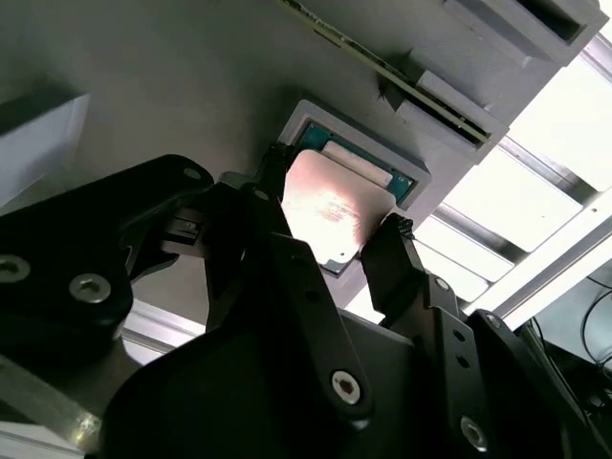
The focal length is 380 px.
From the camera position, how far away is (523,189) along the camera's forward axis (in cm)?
16.6

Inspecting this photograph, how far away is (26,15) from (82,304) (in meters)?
0.119

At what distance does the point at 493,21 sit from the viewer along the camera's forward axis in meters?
0.114

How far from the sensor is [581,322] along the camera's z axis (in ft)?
4.010

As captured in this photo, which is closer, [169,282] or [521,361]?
[521,361]

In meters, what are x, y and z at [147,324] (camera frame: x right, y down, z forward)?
(-0.090, 0.056, 0.217)

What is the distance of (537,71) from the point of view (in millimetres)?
130

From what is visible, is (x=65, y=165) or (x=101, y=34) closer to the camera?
(x=101, y=34)

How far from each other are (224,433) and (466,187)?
0.477 ft

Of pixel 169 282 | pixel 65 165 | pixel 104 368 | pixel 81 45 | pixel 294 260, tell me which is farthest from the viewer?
pixel 169 282

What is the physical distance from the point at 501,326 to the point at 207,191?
9.2cm

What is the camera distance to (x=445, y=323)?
9.4cm

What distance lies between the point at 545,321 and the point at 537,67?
4.420ft

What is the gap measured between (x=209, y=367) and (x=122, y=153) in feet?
0.382

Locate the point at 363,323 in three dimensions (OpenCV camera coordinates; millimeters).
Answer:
(14, 23, 90)

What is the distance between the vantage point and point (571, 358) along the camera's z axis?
1.458 metres

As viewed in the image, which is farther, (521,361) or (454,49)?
(454,49)

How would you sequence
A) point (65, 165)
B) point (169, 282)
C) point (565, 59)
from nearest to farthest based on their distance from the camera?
point (565, 59) → point (65, 165) → point (169, 282)

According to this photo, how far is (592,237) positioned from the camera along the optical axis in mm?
179

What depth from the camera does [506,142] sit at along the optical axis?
154 mm

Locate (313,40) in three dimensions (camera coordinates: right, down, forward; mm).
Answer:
(3, -63, 127)

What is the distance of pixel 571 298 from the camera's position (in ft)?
3.803

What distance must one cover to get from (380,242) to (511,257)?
8.5cm
